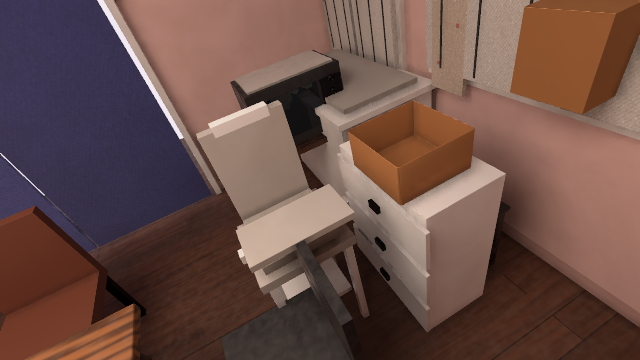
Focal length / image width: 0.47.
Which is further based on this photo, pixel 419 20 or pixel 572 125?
pixel 419 20

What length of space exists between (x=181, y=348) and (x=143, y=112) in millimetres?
1628

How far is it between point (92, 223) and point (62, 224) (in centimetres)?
19.0

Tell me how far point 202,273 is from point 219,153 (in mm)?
1311

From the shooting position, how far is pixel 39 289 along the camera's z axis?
165.6 centimetres

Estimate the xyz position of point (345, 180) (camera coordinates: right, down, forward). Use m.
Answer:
(0.135, 0.003, 1.640)

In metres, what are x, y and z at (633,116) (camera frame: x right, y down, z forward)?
(1.023, -0.207, 1.009)

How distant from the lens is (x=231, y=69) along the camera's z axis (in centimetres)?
249.4

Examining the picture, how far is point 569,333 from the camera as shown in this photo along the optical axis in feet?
4.742

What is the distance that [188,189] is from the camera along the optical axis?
2.727 meters

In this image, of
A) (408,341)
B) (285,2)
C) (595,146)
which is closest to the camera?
(595,146)

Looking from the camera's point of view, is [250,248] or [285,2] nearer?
[250,248]

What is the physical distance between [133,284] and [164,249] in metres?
0.325

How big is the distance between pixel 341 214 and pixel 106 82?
197.6 centimetres

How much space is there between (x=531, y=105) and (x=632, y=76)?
430 millimetres

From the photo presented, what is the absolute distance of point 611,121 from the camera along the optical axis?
1071 mm

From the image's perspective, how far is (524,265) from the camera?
1.741m

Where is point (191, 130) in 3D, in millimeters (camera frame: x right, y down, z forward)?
(-1078, -415, 2595)

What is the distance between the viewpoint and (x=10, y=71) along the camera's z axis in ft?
6.089

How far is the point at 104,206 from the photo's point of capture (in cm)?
248.5

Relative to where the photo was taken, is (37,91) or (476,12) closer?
(476,12)

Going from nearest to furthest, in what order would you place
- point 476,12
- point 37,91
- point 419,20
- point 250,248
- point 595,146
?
point 250,248, point 595,146, point 476,12, point 419,20, point 37,91

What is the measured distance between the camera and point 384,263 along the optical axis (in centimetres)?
167.1
